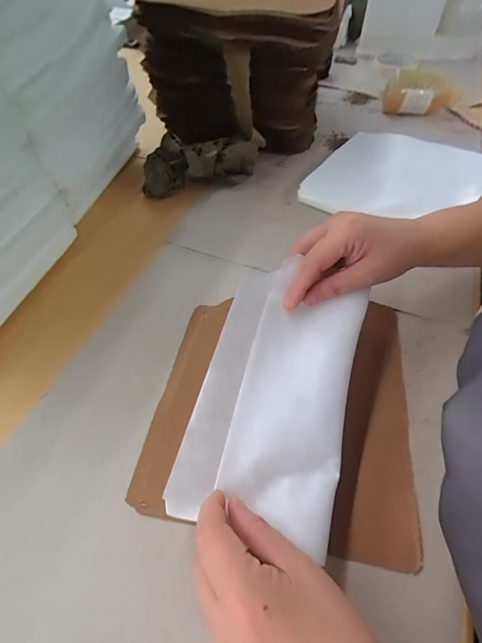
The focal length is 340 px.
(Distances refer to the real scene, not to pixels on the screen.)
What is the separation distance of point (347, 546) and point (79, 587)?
0.20m

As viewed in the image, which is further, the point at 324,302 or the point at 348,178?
the point at 348,178

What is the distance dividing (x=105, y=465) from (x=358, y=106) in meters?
0.74

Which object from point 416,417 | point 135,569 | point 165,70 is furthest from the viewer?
point 165,70

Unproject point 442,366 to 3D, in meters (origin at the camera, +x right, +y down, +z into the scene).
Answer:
(0.194, 0.044, 0.331)

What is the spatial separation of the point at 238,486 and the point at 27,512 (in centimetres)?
17.4

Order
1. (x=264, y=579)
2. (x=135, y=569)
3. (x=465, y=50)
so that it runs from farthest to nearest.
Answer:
(x=465, y=50)
(x=135, y=569)
(x=264, y=579)

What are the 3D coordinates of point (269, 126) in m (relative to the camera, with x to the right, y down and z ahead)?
(0.041, -0.282, 0.496)

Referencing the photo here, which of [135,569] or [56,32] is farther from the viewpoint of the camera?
[56,32]

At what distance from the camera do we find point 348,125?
2.031ft

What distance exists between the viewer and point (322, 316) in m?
0.29

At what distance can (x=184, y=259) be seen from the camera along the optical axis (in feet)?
1.39

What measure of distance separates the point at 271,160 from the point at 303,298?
1.145 ft

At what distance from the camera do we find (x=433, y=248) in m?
0.30

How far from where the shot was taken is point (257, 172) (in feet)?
1.75

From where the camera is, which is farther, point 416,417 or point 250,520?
point 416,417

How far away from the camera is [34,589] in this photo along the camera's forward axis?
0.817 feet

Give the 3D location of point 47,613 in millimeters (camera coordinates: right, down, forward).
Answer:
(-136, 205, 241)

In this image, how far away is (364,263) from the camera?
28.5 centimetres

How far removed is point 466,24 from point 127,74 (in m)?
0.78

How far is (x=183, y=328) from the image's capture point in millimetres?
370

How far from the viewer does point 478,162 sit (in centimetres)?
51.0

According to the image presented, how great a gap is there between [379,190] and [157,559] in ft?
1.68
